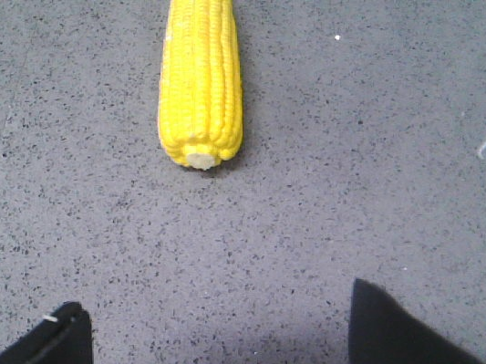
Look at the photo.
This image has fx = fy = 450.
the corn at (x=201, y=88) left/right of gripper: Left
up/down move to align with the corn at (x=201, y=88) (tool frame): Up: 4 cm
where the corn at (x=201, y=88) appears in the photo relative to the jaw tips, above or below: Above
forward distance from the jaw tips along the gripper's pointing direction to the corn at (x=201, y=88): 17 cm
